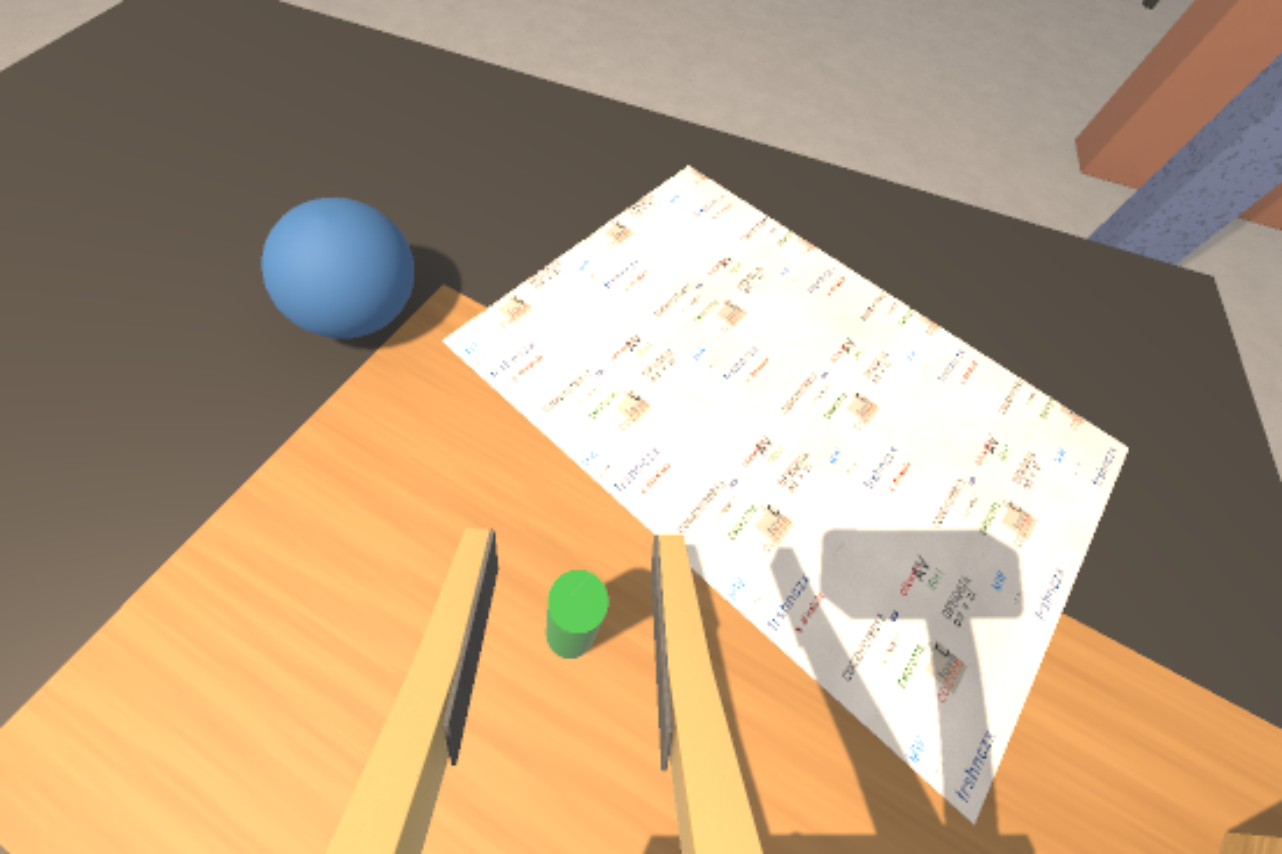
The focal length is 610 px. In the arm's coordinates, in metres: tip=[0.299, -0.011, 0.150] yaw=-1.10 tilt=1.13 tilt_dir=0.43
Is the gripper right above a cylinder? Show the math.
Cylinder: at (575, 613)
Spot straight below the gripper: (556, 654)
Offset right in the picture: about 0.005 m
Offset up in the picture: about 0.004 m
Picture right, in the arm's axes = (cos(yaw), sin(yaw)) = (cos(-1.10), sin(-1.10)) = (0.454, -0.891)
Picture up, in the arm's axes = (-sin(yaw), cos(yaw)) = (0.891, 0.454)
Move = offset right * picture right + offset up * picture up = 0.005 * (0.454, -0.891) + 0.004 * (0.891, 0.454) = (0.006, -0.003) m
Goal = tip + move = (0.299, -0.011) + (0.006, -0.003) = (0.305, -0.014) m
Length of the move = sqrt(0.006^2 + (-0.003)^2) = 0.007 m
Lined up (within 0.02 m)? 0.007 < 0.02, so yes
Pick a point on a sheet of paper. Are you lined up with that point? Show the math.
Sheet of paper: at (815, 461)
Spot straight below the gripper: (556, 654)
Offset right in the picture: about 0.119 m
Offset up in the picture: about 0.091 m
Picture right, in the arm's axes = (cos(yaw), sin(yaw)) = (cos(-1.10), sin(-1.10)) = (0.454, -0.891)
Picture up, in the arm's axes = (-sin(yaw), cos(yaw)) = (0.891, 0.454)
Move = offset right * picture right + offset up * picture up = 0.119 * (0.454, -0.891) + 0.091 * (0.891, 0.454) = (0.135, -0.065) m
Goal = tip + move = (0.299, -0.011) + (0.135, -0.065) = (0.434, -0.076) m
Length of the move = sqrt(0.135^2 + (-0.065)^2) = 0.150 m
Lined up (within 0.02 m)? 0.150 >= 0.02, so no
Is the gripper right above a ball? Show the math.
Ball: at (338, 268)
Spot straight below the gripper: (556, 654)
Offset right in the picture: about -0.106 m
Offset up in the picture: about 0.138 m
Picture right, in the arm's axes = (cos(yaw), sin(yaw)) = (cos(-1.10), sin(-1.10)) = (0.454, -0.891)
Picture up, in the arm's axes = (-sin(yaw), cos(yaw)) = (0.891, 0.454)
Move = offset right * picture right + offset up * picture up = -0.106 * (0.454, -0.891) + 0.138 * (0.891, 0.454) = (0.075, 0.157) m
Goal = tip + move = (0.299, -0.011) + (0.075, 0.157) = (0.374, 0.146) m
Length of the move = sqrt(0.075^2 + 0.157^2) = 0.174 m
Lined up (within 0.02 m)? 0.174 >= 0.02, so no
